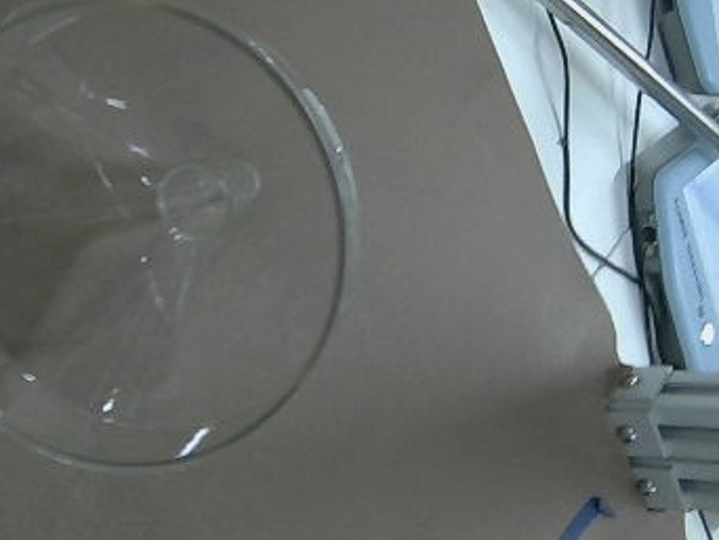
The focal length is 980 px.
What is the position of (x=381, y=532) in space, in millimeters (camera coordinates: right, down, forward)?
(8, 95, 364)

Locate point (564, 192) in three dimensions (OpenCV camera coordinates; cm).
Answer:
(13.9, -5.3, 66.3)

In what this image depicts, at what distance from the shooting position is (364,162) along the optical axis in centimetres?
37.0

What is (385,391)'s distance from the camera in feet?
1.216

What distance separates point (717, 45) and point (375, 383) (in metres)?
0.547

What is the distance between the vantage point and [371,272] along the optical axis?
37.0 cm

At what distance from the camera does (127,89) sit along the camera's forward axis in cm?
29.2

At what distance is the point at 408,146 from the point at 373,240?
45mm

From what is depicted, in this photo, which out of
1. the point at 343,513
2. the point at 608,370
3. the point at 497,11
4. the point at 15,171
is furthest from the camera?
the point at 497,11

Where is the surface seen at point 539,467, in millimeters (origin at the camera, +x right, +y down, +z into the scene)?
(78, 86, 436)

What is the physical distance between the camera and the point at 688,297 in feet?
2.338

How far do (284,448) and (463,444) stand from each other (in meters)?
0.095

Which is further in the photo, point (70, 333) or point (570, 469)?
point (570, 469)

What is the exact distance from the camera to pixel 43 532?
10.56 inches

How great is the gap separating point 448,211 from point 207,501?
6.30 inches

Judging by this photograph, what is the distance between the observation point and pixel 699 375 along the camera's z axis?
0.461m

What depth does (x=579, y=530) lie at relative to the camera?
0.455 meters

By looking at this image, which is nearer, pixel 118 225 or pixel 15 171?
pixel 15 171

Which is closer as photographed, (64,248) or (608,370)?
(64,248)

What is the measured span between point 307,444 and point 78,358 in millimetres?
94

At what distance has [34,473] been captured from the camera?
0.267 m

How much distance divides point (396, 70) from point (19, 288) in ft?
0.598

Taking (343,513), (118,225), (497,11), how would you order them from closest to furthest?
(118,225) < (343,513) < (497,11)
